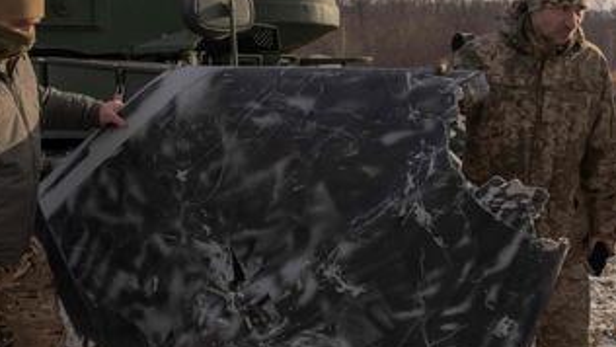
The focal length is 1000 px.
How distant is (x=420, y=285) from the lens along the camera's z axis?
2881mm

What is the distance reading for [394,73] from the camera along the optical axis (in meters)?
3.18

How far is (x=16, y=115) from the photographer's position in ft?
11.5

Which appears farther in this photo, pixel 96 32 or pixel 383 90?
pixel 96 32

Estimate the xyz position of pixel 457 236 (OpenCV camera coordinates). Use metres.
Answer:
(0.43, 0.18, 2.87)

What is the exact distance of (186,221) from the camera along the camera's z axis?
3241mm

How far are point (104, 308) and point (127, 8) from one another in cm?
328

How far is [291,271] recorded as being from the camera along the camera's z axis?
9.86 ft

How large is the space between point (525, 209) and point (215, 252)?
3.19ft

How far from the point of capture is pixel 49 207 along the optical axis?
11.8 ft

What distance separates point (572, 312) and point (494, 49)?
3.49 feet

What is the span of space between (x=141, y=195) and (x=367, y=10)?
65.4 meters

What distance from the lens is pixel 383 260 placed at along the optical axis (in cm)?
290

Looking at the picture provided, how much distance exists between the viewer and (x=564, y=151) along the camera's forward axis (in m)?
3.83

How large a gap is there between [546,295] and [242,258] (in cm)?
92

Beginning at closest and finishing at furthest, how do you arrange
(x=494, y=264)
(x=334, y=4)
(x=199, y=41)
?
1. (x=494, y=264)
2. (x=199, y=41)
3. (x=334, y=4)

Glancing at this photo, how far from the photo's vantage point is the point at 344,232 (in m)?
2.95

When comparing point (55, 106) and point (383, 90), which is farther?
point (55, 106)

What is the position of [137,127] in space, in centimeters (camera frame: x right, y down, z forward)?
(-59, -16, 350)

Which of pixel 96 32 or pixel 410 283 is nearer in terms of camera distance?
pixel 410 283

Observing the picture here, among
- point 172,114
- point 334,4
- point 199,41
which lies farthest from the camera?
point 334,4

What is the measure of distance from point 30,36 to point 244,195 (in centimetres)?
99

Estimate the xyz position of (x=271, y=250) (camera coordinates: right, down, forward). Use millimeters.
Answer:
(-109, 233, 3052)
